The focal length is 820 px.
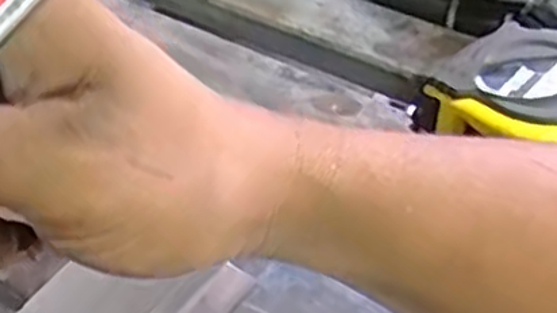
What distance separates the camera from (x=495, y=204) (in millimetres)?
268

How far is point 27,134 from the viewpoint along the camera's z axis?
203 millimetres

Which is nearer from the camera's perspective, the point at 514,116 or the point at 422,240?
the point at 422,240

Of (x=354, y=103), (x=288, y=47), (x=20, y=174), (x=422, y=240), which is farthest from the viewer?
(x=288, y=47)

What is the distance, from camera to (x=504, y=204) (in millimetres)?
270

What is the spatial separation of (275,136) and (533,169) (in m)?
0.091

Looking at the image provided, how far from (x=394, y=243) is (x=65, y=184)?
0.107 m

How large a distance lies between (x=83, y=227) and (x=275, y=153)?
6.6 cm

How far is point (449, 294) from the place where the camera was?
0.273m

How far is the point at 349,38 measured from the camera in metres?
0.490

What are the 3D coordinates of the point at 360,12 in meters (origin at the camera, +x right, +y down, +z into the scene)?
(0.050, -0.088, 0.508)

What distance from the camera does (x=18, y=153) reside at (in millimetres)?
202

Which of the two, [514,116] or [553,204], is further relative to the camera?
[514,116]

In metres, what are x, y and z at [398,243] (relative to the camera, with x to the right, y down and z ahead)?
(0.037, 0.027, 0.260)

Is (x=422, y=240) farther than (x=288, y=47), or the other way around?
(x=288, y=47)

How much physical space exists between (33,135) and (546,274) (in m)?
0.168

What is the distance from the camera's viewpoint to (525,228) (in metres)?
0.270

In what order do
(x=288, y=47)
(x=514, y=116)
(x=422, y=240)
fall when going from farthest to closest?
1. (x=288, y=47)
2. (x=514, y=116)
3. (x=422, y=240)

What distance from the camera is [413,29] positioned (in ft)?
1.609

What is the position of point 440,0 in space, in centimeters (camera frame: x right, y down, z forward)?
(9.5, -9.2, 49.0)

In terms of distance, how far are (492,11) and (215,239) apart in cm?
29.7

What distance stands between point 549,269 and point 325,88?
21.5 centimetres

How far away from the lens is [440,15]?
0.497m
